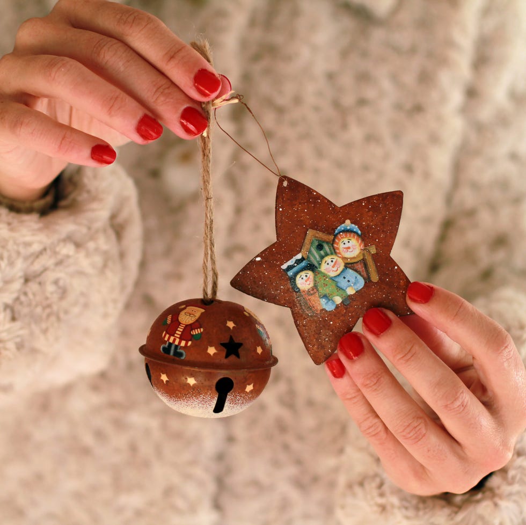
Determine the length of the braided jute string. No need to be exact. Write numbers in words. fourteen centimetres
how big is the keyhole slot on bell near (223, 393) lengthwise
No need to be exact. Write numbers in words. two centimetres
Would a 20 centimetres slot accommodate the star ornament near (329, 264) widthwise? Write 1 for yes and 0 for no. 1
